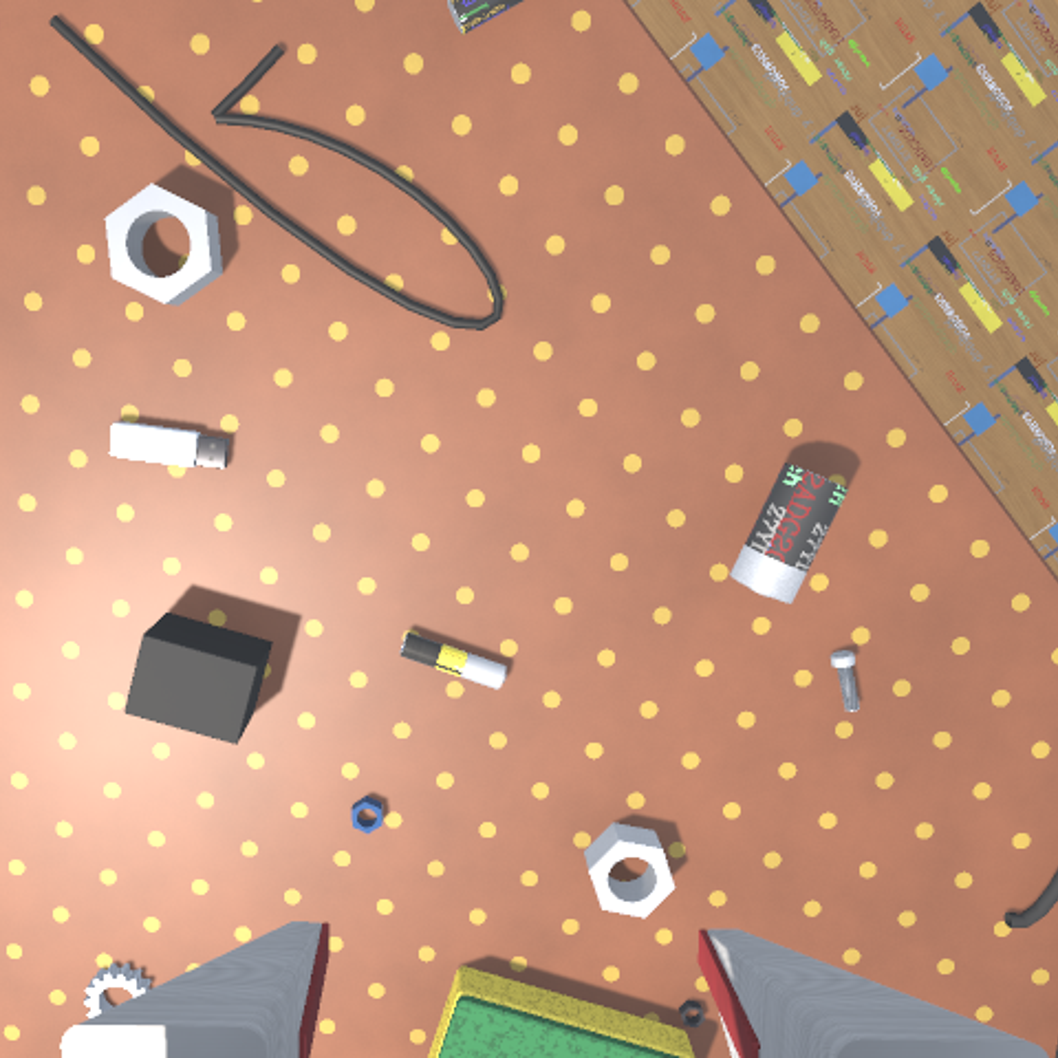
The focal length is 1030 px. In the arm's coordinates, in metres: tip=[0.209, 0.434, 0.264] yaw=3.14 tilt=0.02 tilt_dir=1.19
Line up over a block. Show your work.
Block: at (197, 677)
Where the gripper would land: (470, 538)
Gap right in the picture ≈ -0.108 m
Gap up in the picture ≈ -0.050 m
Picture right, in the arm's axes = (cos(yaw), sin(yaw)) = (cos(3.14), sin(3.14)) = (-1.000, 0.002)
Picture up, in the arm's axes = (-sin(yaw), cos(yaw)) = (-0.002, -1.000)
Move = gap right × picture right + gap up × picture up = -0.108 × (-1.000, 0.002) + (-0.050) × (-0.002, -1.000) = (0.108, 0.050) m
Goal = tip + move = (0.209, 0.434) + (0.108, 0.050) = (0.317, 0.484) m
Length of the move = √(0.108² + 0.050²) = 0.119 m
Lined up already (within 0.02 m)? 0.119 ≥ 0.02, so no
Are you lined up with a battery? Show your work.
Battery: at (452, 660)
Where the gripper would land: (470, 538)
Gap right in the picture ≈ -0.007 m
Gap up in the picture ≈ -0.050 m
Picture right, in the arm's axes = (cos(yaw), sin(yaw)) = (cos(3.14), sin(3.14)) = (-1.000, 0.002)
Picture up, in the arm's axes = (-sin(yaw), cos(yaw)) = (-0.002, -1.000)
Move = gap right × picture right + gap up × picture up = -0.007 × (-1.000, 0.002) + (-0.050) × (-0.002, -1.000) = (0.007, 0.050) m
Goal = tip + move = (0.209, 0.434) + (0.007, 0.050) = (0.216, 0.484) m
Length of the move = √(0.007² + 0.050²) = 0.050 m
Lined up (within 0.02 m)? 0.050 ≥ 0.02, so no
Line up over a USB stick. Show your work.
USB stick: at (168, 446)
Where the gripper would land: (470, 538)
Gap right in the picture ≈ -0.123 m
Gap up in the picture ≈ 0.039 m
Picture right, in the arm's axes = (cos(yaw), sin(yaw)) = (cos(3.14), sin(3.14)) = (-1.000, 0.002)
Picture up, in the arm's axes = (-sin(yaw), cos(yaw)) = (-0.002, -1.000)
Move = gap right × picture right + gap up × picture up = -0.123 × (-1.000, 0.002) + 0.039 × (-0.002, -1.000) = (0.123, -0.039) m
Goal = tip + move = (0.209, 0.434) + (0.123, -0.039) = (0.332, 0.395) m
Length of the move = √(0.123² + (-0.039)²) = 0.129 m
Lined up already (within 0.02 m)? 0.129 ≥ 0.02, so no
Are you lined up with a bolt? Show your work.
Bolt: at (845, 677)
Where the gripper would land: (470, 538)
Gap right in the picture ≈ 0.155 m
Gap up in the picture ≈ -0.057 m
Picture right, in the arm's axes = (cos(yaw), sin(yaw)) = (cos(3.14), sin(3.14)) = (-1.000, 0.002)
Picture up, in the arm's axes = (-sin(yaw), cos(yaw)) = (-0.002, -1.000)
Move = gap right × picture right + gap up × picture up = 0.155 × (-1.000, 0.002) + (-0.057) × (-0.002, -1.000) = (-0.155, 0.057) m
Goal = tip + move = (0.209, 0.434) + (-0.155, 0.057) = (0.054, 0.491) m
Length of the move = √((-0.155)² + 0.057²) = 0.165 m
Lined up (within 0.02 m)? 0.165 ≥ 0.02, so no
